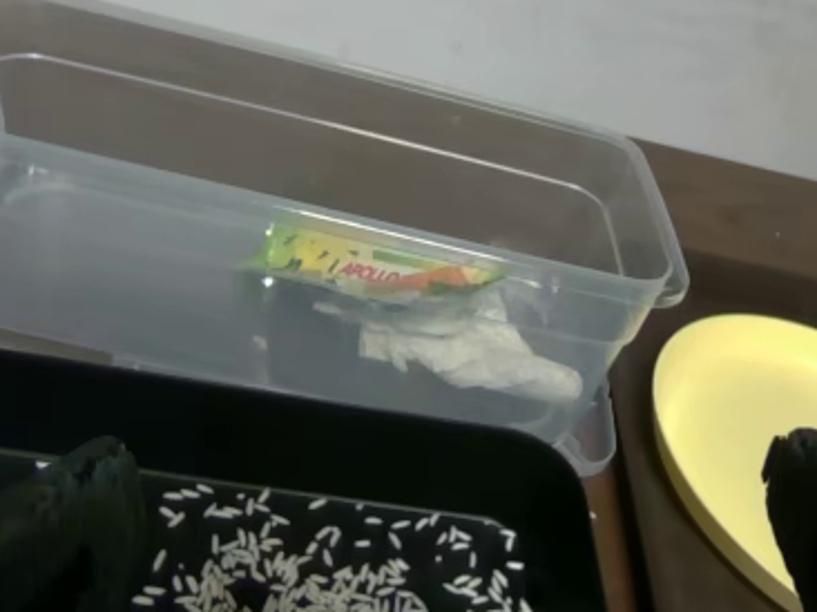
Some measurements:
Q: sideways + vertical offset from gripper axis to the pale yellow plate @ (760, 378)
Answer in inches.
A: Move 6.5in to the right and 6.8in down.
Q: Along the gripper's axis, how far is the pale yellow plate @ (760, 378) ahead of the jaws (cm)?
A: 23.6cm from the fingertips.
